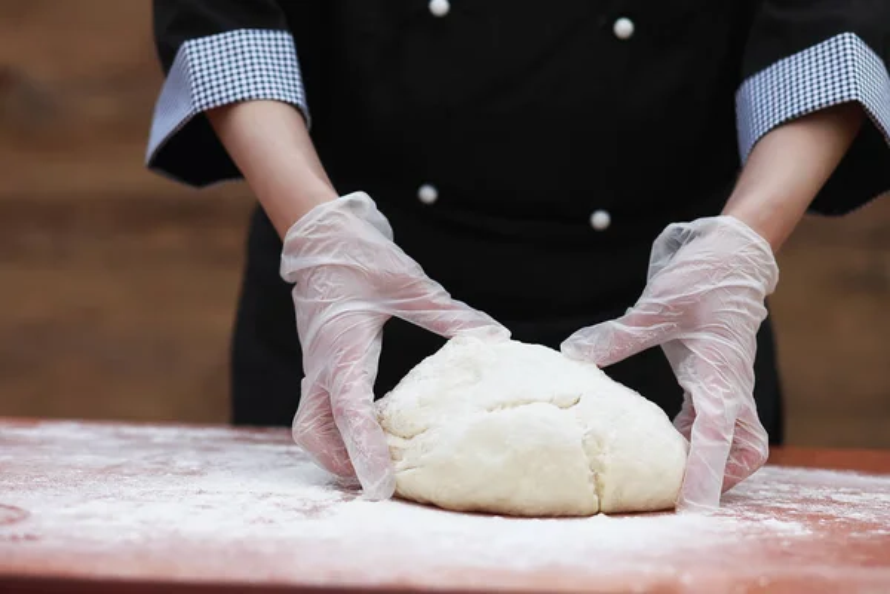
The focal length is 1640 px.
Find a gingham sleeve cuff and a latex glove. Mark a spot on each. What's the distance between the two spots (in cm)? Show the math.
Gingham sleeve cuff: pixel (218, 88), depth: about 115.9 cm
Latex glove: pixel (352, 330), depth: about 105.0 cm
Gap across the image: about 19.6 cm
Depth gap = 115.9 - 105.0 = 10.9 cm
Total distance = sqrt(gap across the image^2 + depth gap^2) = sqrt(19.6^2 + 10.9^2) = 22.4 cm
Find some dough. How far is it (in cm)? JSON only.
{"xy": [528, 435], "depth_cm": 98.6}
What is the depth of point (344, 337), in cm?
104.8
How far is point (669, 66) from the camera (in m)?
1.246
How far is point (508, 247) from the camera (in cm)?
127.6
